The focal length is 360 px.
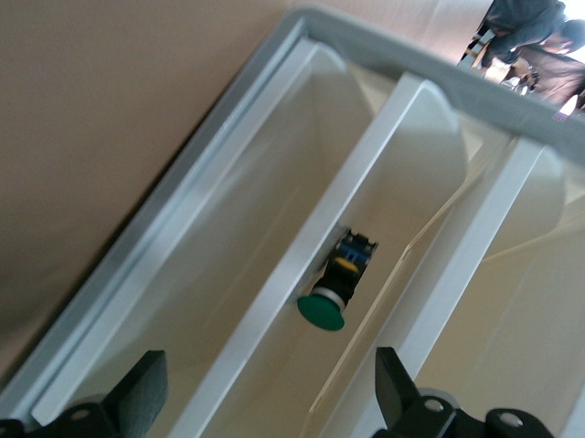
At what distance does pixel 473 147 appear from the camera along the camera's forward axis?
0.671 feet

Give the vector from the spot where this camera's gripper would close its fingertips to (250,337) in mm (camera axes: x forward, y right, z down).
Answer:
(-1, -10, -9)

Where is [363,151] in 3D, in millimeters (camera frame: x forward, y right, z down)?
(178, 34, -36)

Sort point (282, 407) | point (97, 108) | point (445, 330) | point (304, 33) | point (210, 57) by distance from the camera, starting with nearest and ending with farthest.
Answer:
point (97, 108)
point (210, 57)
point (304, 33)
point (445, 330)
point (282, 407)

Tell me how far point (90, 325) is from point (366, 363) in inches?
5.70

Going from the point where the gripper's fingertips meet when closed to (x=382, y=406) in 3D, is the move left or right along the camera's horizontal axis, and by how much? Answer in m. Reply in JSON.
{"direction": "right", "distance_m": 0.044}

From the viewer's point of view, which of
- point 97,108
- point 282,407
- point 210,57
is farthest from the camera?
point 282,407

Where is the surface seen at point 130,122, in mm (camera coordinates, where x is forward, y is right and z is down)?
(153, -72, -44)

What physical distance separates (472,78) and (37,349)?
255 millimetres

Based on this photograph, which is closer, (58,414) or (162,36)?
(162,36)

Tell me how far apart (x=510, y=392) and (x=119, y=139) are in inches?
9.66

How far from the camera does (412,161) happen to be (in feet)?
0.814

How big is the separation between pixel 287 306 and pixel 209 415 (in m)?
0.062

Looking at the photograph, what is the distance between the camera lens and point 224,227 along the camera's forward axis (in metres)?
0.221

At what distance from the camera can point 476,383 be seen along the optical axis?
8.87 inches

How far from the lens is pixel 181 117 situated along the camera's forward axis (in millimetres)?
179

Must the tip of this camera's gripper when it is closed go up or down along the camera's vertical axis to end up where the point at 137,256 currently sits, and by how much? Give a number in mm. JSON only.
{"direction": "up", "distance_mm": 45}

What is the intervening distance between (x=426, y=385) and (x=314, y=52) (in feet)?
0.787

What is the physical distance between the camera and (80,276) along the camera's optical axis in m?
0.180

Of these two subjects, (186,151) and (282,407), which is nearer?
(186,151)

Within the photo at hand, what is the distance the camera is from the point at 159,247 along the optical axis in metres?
0.186

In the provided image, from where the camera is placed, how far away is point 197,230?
0.647 ft

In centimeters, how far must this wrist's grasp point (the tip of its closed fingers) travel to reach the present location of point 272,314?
1.9

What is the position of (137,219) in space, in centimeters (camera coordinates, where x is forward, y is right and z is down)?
(18.3, -8.2, -0.2)

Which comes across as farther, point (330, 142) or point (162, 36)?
point (330, 142)

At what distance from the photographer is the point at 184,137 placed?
191 millimetres

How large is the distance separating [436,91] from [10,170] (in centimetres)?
19.0
